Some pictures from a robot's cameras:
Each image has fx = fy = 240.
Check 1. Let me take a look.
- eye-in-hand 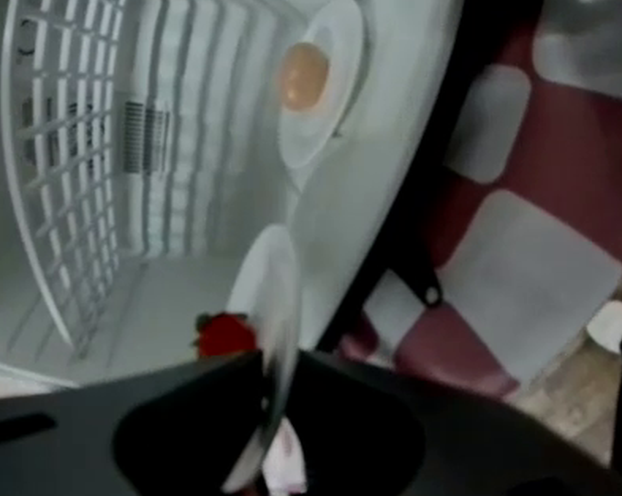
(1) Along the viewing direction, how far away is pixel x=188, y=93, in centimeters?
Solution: 20.8 cm
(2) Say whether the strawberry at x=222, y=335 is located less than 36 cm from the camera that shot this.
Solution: yes
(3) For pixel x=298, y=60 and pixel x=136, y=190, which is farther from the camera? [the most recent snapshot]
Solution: pixel x=136, y=190
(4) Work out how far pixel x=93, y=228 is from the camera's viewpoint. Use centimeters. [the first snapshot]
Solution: 17.6 cm
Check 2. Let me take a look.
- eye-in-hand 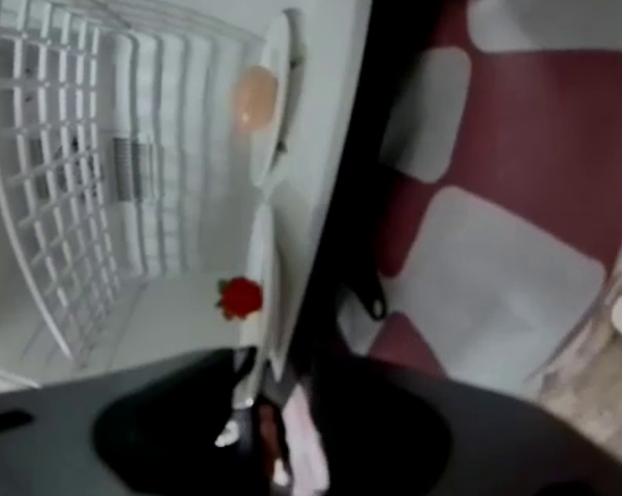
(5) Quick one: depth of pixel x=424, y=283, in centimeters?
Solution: 12.6 cm
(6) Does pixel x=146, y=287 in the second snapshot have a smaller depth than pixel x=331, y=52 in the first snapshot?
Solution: no
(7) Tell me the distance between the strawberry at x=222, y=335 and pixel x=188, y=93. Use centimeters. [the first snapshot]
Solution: 24.8 cm
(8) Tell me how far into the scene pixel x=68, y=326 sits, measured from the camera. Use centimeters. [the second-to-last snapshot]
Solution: 13.4 cm
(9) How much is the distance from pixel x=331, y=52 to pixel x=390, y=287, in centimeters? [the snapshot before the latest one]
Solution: 18.0 cm
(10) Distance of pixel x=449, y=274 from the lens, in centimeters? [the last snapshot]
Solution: 11.2 cm
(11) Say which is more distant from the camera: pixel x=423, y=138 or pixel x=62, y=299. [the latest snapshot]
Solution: pixel x=62, y=299
